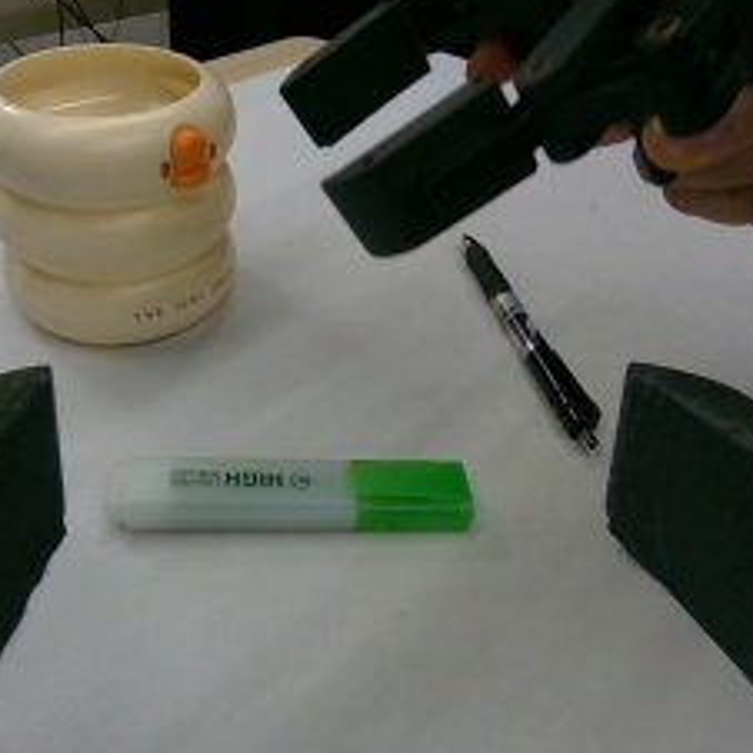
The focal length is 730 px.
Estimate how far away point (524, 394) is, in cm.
29.5
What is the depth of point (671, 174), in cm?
19.6
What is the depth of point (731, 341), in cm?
32.7
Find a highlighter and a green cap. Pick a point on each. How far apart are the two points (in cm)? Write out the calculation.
Highlighter: at (364, 494), depth: about 23.5 cm
Green cap: at (411, 494), depth: about 23.7 cm
Offset in the image plane: about 1.5 cm
Depth offset = 23.7 - 23.5 = 0.2 cm
Total distance = sqrt(offset in the image plane^2 + depth offset^2) = sqrt(1.5^2 + 0.2^2) = 1.5 cm
